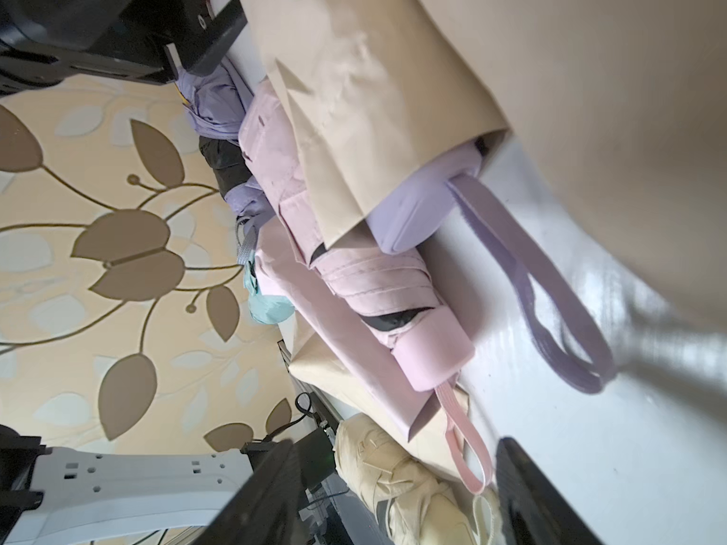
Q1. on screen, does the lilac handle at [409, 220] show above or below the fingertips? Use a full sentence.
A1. The lilac handle at [409, 220] appears above the fingertips in the picture.

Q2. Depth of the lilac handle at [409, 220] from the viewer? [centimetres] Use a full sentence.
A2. Seen from the camera, the lilac handle at [409, 220] lies at a depth of 9.1 cm.

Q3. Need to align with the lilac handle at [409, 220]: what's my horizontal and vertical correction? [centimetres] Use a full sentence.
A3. Depth aside, aligning with the lilac handle at [409, 220] needs a move of 0.4 cm right and 6.1 cm up.

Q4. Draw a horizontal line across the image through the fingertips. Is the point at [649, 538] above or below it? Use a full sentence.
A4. In the image, the point at [649, 538] is below the fingertips.

